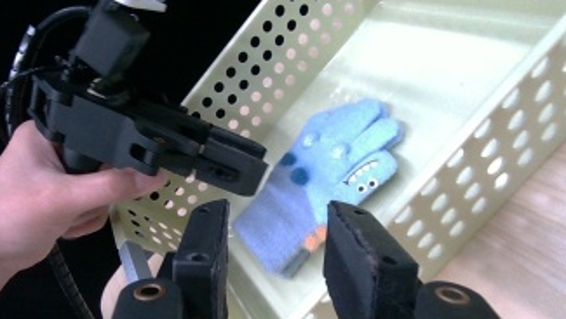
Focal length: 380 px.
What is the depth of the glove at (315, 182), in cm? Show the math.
Physical size: about 13.4 cm
Edges: (250, 248), (388, 110)
Size in pixels = sqrt((388 - 250)^2 + (248 - 110)^2) = 195 px
Distance from the camera = focal length * physical size / size in pixels = 380 * 13.4 / 195 = 26.1 cm
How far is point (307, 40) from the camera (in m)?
0.316
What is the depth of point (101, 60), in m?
0.209
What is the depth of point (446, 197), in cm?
16.2
